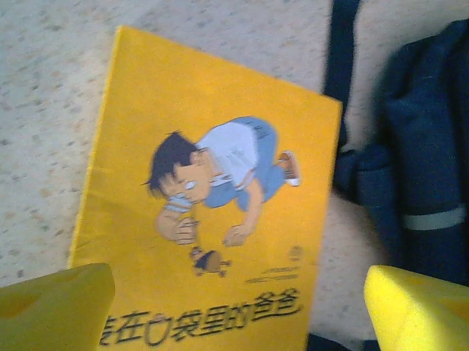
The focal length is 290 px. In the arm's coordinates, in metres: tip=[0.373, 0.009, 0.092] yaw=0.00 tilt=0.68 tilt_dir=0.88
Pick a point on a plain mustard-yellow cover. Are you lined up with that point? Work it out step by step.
Plain mustard-yellow cover: pixel (246, 303)
Spot straight below the gripper: (182, 242)
Error right in the image ≈ 0.039 m
Error up in the image ≈ -0.039 m
Image right, in the arm's axes = (cos(yaw), sin(yaw)) = (cos(0.00), sin(0.00)) = (1.000, 0.000)
Image up, in the arm's axes = (-sin(yaw), cos(yaw)) = (0.000, 1.000)
Move = error right × image right + error up × image up = 0.039 × (1.000, 0.000) + (-0.039) × (0.000, 1.000) = (0.039, -0.039) m
New position = tip + move = (0.373, 0.009) + (0.039, -0.039) = (0.412, -0.030) m
Length of the move = √(0.039² + (-0.039)²) = 0.055 m
Lined up (within 0.02 m)? 0.055 ≥ 0.02, so no
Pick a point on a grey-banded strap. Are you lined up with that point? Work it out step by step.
Grey-banded strap: pixel (450, 219)
Spot straight below the gripper: (182, 242)
Error right in the image ≈ 0.175 m
Error up in the image ≈ 0.008 m
Image right, in the arm's axes = (cos(yaw), sin(yaw)) = (cos(0.00), sin(0.00)) = (1.000, 0.000)
Image up, in the arm's axes = (-sin(yaw), cos(yaw)) = (0.000, 1.000)
Move = error right × image right + error up × image up = 0.175 × (1.000, 0.000) + 0.008 × (0.000, 1.000) = (0.175, 0.008) m
New position = tip + move = (0.373, 0.009) + (0.175, 0.008) = (0.548, 0.017) m
Length of the move = √(0.175² + 0.008²) = 0.175 m
Lined up (within 0.02 m)? 0.175 ≥ 0.02, so no
